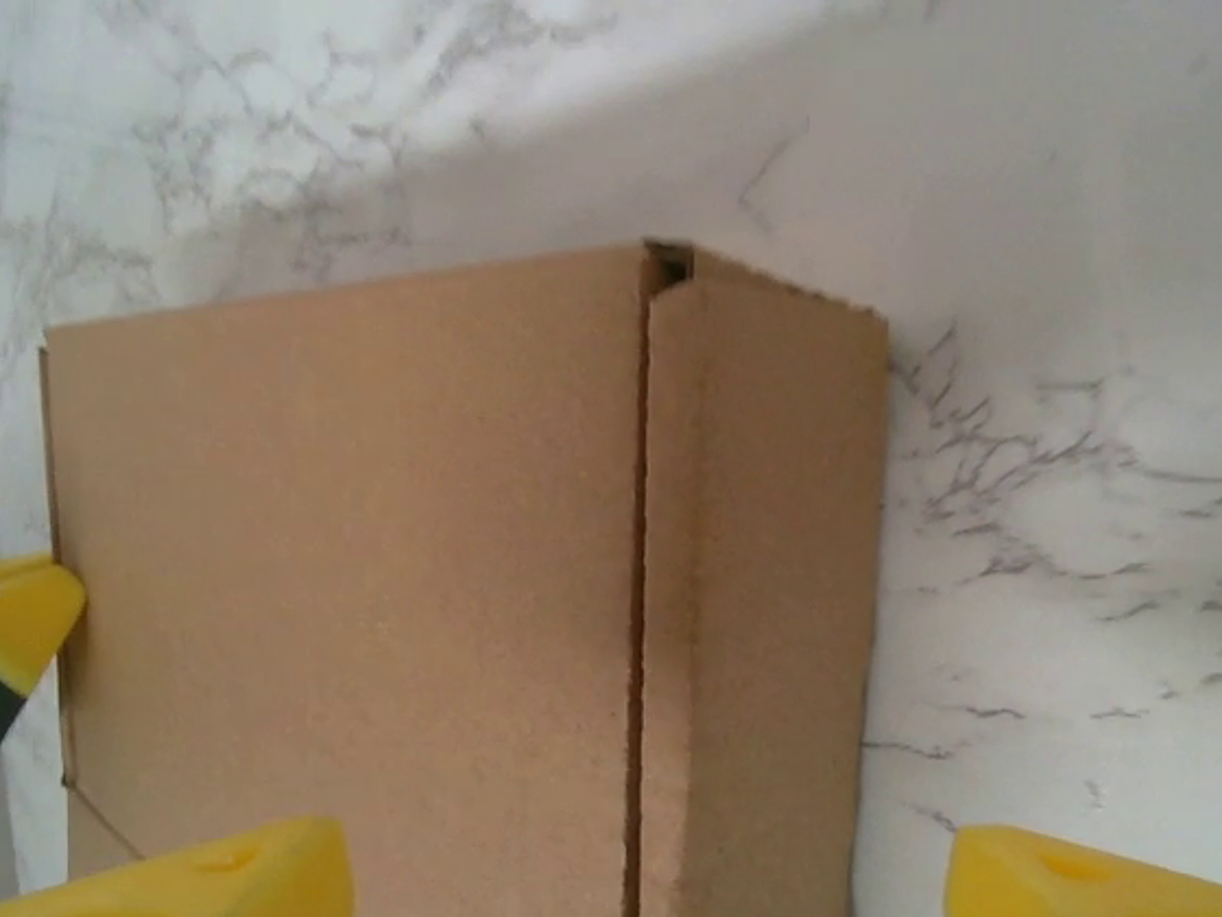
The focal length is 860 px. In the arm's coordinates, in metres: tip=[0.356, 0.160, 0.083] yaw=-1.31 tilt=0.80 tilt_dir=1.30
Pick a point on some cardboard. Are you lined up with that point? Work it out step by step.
Cardboard: at (481, 566)
Spot straight below the gripper: (914, 732)
Offset right in the picture ≈ -0.043 m
Offset up in the picture ≈ 0.028 m
Picture right, in the arm's axes = (cos(yaw), sin(yaw)) = (cos(-1.31), sin(-1.31)) = (0.258, -0.966)
Picture up, in the arm's axes = (-sin(yaw), cos(yaw)) = (0.966, 0.258)
Move = offset right × picture right + offset up × picture up = -0.043 × (0.258, -0.966) + 0.028 × (0.966, 0.258) = (0.016, 0.049) m
New position = tip + move = (0.356, 0.160) + (0.016, 0.049) = (0.372, 0.209) m
Distance to move = √(0.016² + 0.049²) = 0.052 m
Lined up (within 0.02 m)? 0.052 ≥ 0.02, so no
